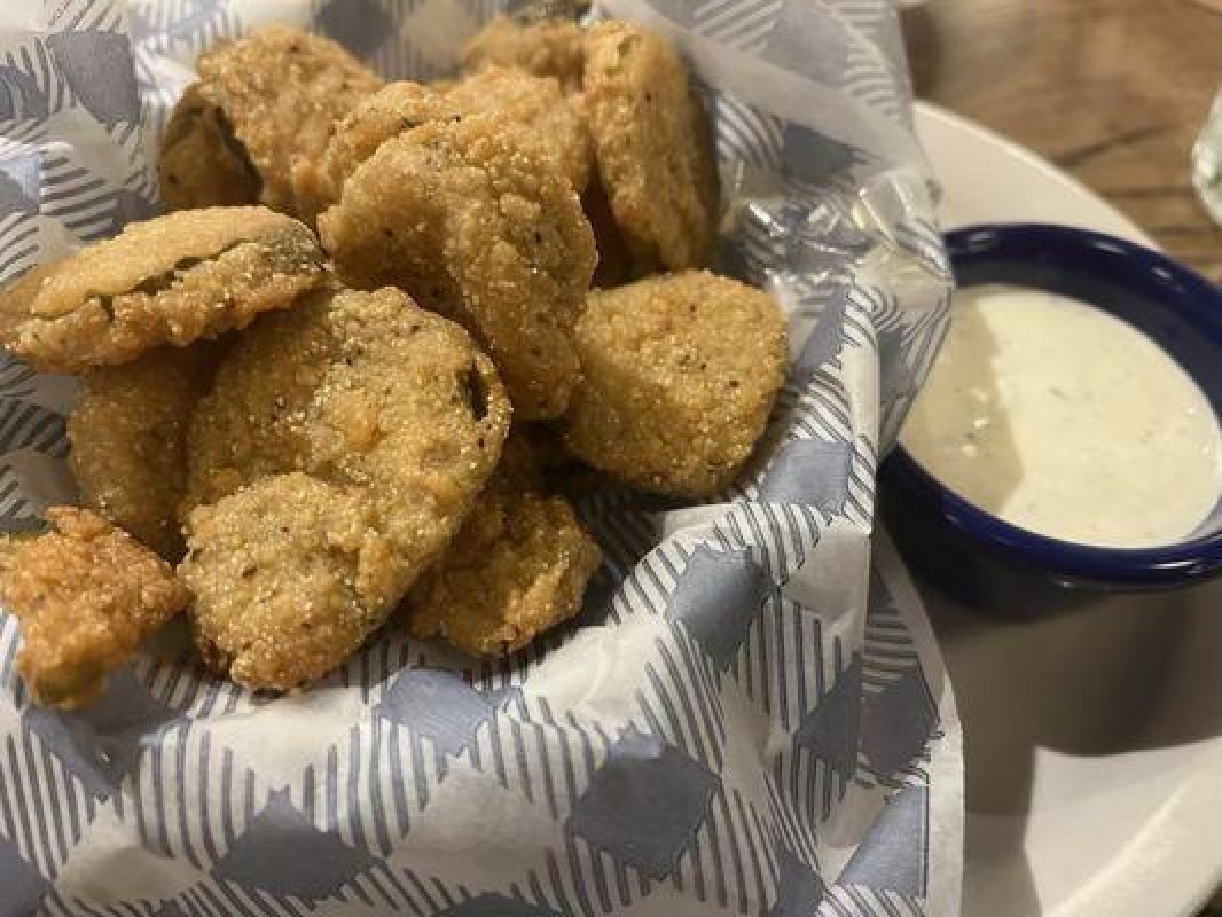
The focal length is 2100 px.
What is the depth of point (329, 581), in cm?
27.0
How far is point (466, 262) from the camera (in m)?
0.286
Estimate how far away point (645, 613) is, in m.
0.283
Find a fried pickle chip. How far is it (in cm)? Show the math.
Location: (331, 477)
Endpoints: (230, 675), (418, 308)
Apparent size = √((418 − 230)² + (675 − 308)²) = 412 px
Actual size ≈ 5.5 cm
Distance = focal length × actual size / apparent size = 2100 × 5.5 / 412 = 28.0 cm
